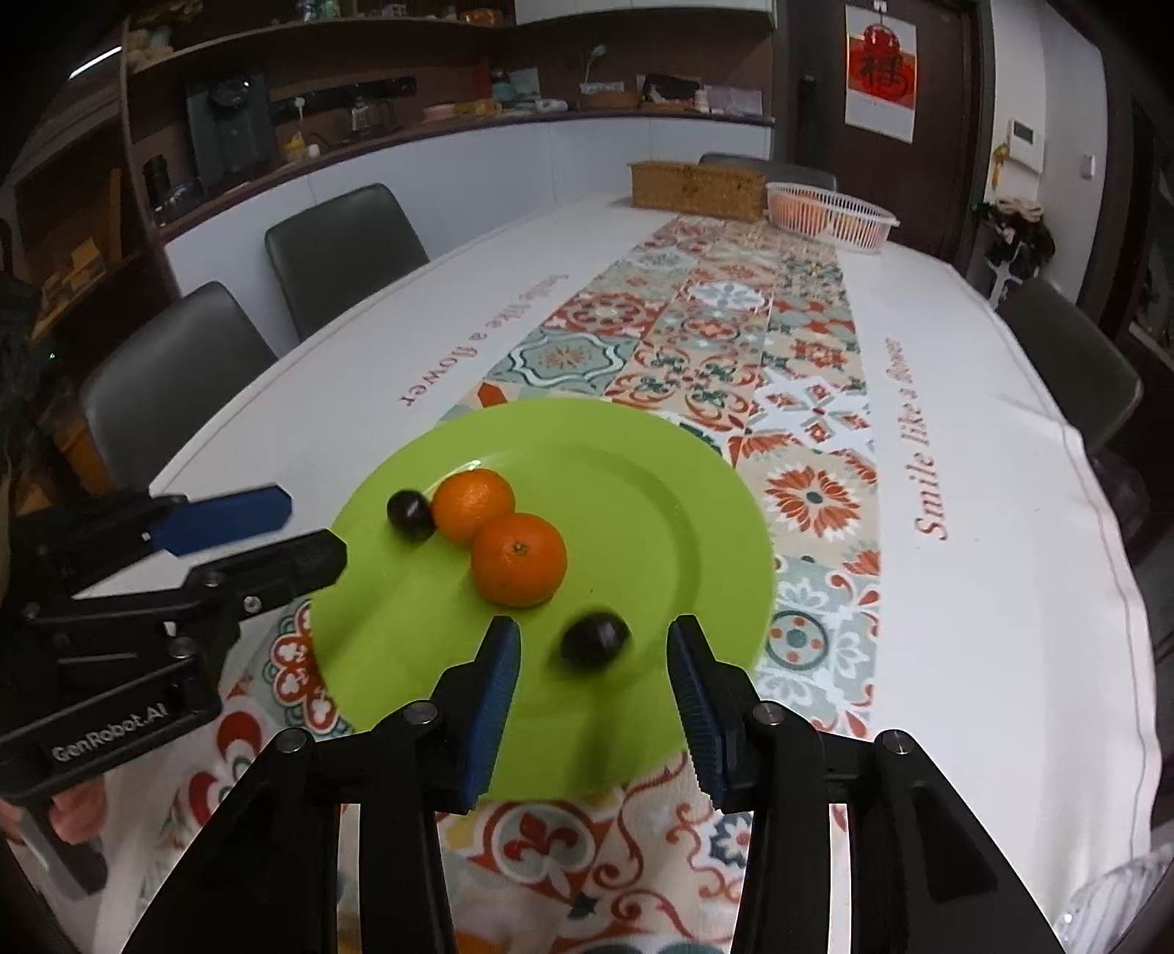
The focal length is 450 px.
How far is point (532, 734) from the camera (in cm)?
15.1
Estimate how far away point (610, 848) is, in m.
0.130
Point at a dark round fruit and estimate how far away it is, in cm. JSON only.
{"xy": [594, 641], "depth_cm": 16.3}
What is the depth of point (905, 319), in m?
0.414
